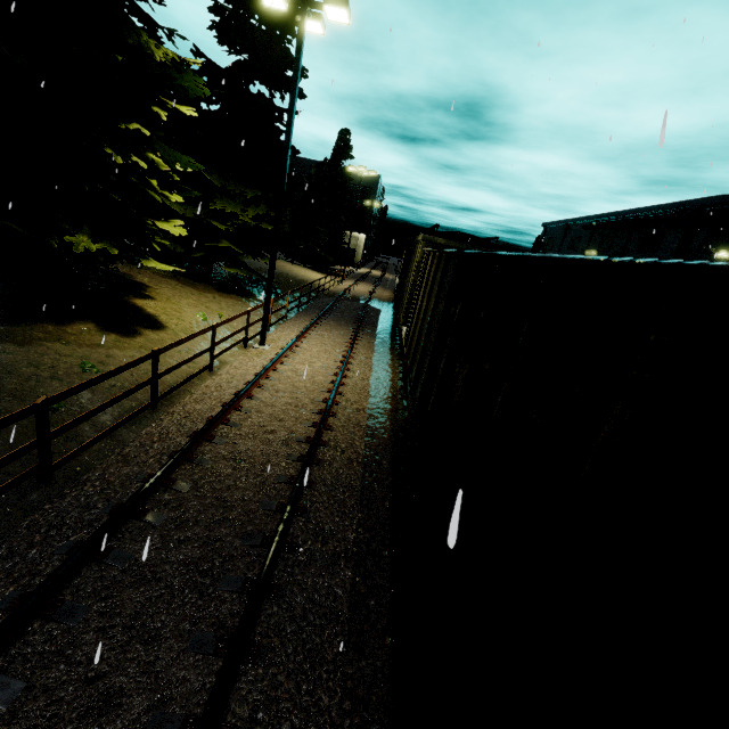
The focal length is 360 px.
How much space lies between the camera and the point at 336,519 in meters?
5.80

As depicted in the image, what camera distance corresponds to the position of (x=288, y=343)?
44.4ft

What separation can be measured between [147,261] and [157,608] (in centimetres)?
886

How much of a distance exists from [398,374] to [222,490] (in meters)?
8.20

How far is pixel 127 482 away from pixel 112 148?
7.15m

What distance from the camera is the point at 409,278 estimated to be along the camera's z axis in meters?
14.8

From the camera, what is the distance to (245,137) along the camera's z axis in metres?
16.2

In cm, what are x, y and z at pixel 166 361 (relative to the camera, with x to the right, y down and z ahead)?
(-516, -7, 952)

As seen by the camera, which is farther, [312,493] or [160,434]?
[160,434]

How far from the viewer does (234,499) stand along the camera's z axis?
18.7ft

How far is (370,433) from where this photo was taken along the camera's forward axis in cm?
874

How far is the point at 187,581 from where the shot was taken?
432cm

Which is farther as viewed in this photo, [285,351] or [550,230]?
[550,230]

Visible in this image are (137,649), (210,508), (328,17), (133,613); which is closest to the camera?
(137,649)

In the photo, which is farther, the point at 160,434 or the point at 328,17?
the point at 328,17

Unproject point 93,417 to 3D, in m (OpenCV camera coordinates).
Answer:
(-4.97, 0.97, 6.70)

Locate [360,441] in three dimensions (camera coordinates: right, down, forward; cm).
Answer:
(-9, 175, 830)

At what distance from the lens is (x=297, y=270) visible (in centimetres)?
3300

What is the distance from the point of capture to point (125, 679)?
334 centimetres

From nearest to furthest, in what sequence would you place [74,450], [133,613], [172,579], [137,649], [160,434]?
1. [137,649]
2. [133,613]
3. [172,579]
4. [74,450]
5. [160,434]

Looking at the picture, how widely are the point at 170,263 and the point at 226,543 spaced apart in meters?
17.0

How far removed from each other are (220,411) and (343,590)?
4.46 metres

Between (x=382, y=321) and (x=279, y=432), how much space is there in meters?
14.8
